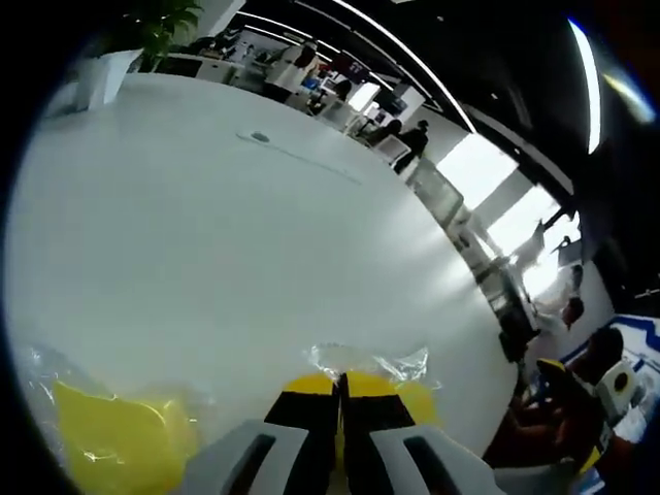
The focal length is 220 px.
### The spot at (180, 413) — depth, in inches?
2.9

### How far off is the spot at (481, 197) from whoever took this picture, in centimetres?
385.6

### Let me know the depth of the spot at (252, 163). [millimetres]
265

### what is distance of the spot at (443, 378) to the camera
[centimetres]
22.3

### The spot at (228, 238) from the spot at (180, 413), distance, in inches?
5.6

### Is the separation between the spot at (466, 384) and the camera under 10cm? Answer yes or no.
No.

